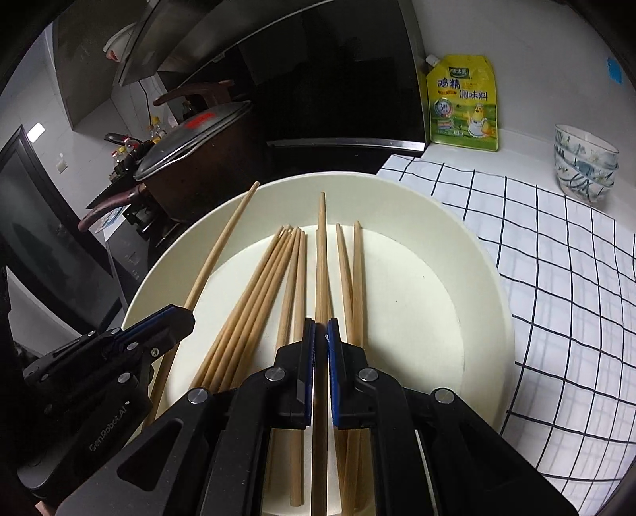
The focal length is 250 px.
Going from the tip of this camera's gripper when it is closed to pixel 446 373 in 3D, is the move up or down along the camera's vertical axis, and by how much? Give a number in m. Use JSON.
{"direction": "down", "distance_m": 0.029}

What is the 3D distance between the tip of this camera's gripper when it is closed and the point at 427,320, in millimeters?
80

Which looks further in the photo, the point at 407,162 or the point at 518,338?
the point at 407,162

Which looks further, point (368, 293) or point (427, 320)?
point (368, 293)

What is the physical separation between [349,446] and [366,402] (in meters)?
0.068

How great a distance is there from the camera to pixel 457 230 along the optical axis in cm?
13.4

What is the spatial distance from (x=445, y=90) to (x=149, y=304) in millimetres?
508

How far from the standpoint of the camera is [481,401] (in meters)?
0.086

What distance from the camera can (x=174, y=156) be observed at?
20.6 centimetres

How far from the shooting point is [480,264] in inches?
4.56

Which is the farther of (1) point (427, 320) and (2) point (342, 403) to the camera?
(1) point (427, 320)

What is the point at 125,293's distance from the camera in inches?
14.05

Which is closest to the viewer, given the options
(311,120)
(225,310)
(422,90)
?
(225,310)

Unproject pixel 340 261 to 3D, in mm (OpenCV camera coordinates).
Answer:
(18, -8, 208)

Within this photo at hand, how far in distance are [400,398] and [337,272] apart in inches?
5.79

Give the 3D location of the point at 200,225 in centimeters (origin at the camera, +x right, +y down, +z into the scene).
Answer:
(-12.2, -4.6, 22.7)

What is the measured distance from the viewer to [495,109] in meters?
0.254

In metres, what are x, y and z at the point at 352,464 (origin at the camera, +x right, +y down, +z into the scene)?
(0.018, 0.107, 0.103)

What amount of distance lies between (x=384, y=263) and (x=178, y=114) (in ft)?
3.075

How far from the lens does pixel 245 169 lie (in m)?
0.270

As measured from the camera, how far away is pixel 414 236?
7.23 inches

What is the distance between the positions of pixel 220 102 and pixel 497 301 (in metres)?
0.376

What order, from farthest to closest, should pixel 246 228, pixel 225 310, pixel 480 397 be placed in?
pixel 246 228, pixel 225 310, pixel 480 397

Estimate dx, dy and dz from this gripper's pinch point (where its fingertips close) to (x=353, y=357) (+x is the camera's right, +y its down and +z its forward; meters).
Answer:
(0.012, -0.003, -0.041)

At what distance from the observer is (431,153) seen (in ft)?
1.106

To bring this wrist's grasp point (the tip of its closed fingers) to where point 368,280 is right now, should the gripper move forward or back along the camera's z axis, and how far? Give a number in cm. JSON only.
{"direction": "forward", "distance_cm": 6.4}

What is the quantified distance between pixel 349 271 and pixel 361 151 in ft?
0.980
